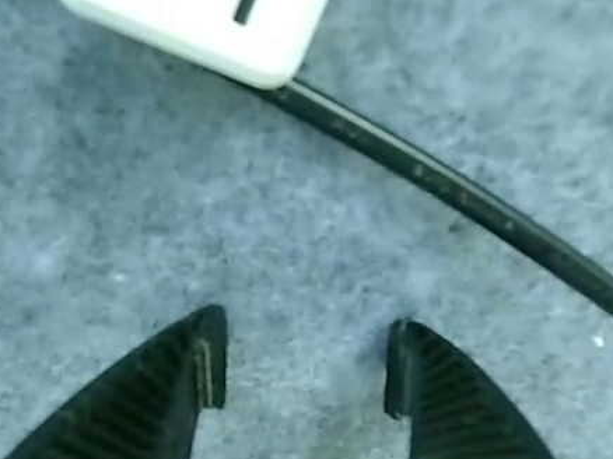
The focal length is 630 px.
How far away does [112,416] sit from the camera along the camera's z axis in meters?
0.090

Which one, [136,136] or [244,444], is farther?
[244,444]

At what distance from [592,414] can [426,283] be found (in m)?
0.047

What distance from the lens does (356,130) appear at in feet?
0.308

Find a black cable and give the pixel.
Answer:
(441,191)

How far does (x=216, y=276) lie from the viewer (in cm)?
11.6

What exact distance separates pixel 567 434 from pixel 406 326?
0.046 metres

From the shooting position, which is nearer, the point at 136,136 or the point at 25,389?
the point at 136,136

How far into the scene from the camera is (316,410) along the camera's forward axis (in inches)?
5.16

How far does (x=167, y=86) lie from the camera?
0.323 feet

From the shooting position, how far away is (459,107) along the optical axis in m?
0.100

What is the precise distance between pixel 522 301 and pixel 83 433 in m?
0.079

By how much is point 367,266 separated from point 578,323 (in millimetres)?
41

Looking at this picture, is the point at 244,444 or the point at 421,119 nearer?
the point at 421,119

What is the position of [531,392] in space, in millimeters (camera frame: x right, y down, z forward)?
(44, 32, 129)

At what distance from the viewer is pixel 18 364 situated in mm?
124

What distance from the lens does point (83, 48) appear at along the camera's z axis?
95mm

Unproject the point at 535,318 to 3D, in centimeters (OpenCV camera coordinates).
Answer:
(4.2, 1.6, 12.0)
